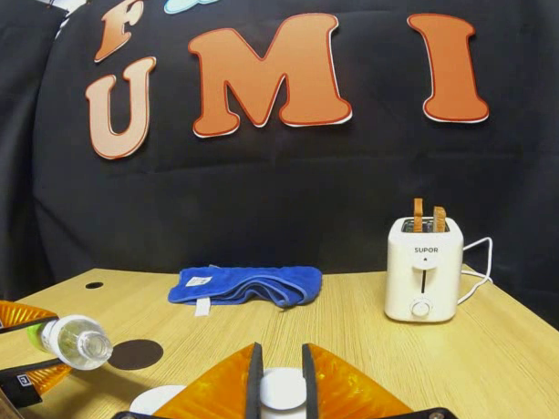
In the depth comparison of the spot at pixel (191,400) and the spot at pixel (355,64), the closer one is the spot at pixel (191,400).
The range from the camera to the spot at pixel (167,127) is 27.0 inches.
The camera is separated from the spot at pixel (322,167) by 24.0 inches.
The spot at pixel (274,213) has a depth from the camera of 26.1 inches.
